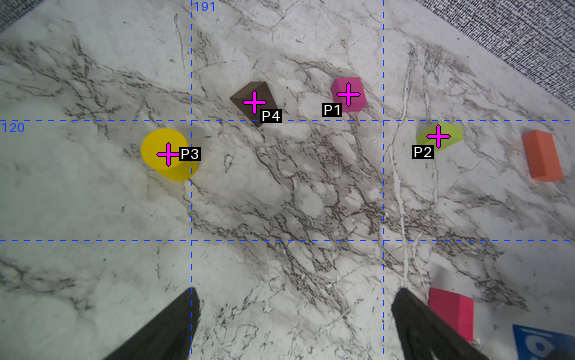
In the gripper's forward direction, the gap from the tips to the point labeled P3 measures 7.5 cm.
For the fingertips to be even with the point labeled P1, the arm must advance 16.5 cm.
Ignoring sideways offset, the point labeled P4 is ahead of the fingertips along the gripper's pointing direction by 13.5 cm.
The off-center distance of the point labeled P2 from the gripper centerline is 14.9 cm right.
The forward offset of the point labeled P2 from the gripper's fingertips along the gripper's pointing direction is 14.3 cm.
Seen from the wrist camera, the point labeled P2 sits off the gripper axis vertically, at 3.7 cm up.
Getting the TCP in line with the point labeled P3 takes 8.9 cm left and 4.2 cm up.
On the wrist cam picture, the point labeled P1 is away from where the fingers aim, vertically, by 7.2 cm up.
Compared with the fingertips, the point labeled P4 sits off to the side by 3.6 cm left.
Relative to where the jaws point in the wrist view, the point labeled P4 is 6.8 cm up.
